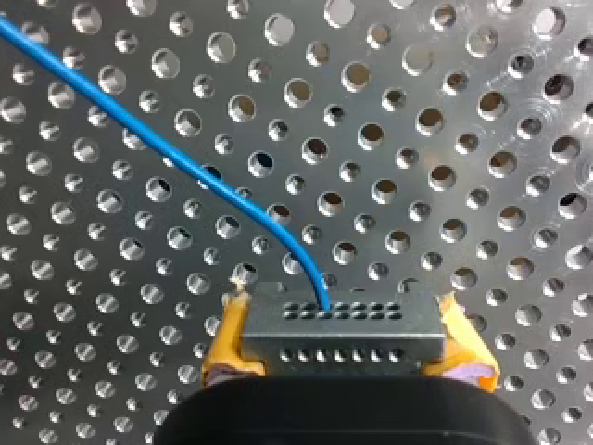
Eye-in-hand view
Input: What is the depth value of point (58, 45)? Answer in inches. A rough figure will do.
Output: About 8 inches.
Input: What is the depth value of point (102, 410)? Answer in inches. A rough figure will do.
Output: About 10 inches.
Input: What is the depth value of point (169, 119)? Answer in inches. A rough figure will do.
Output: About 8 inches.
Input: What is the depth value of point (503, 173)? Answer in inches. A rough figure will do.
Output: About 7 inches.
Input: What is the depth value of point (586, 366)? Answer in inches. A rough figure will do.
Output: About 8 inches.
Input: What is the depth value of point (252, 394)? Answer in inches. A rough figure will do.
Output: About 3 inches.
Input: Please tell me the depth of point (286, 65) as seen from the camera. Answer in inches. A rough figure will do.
Output: About 7 inches.
Input: If you measured straight from point (252, 394) to point (58, 45) with a ruler, what would you get? Answer in inches. A rough figure will do.
Output: About 6 inches.
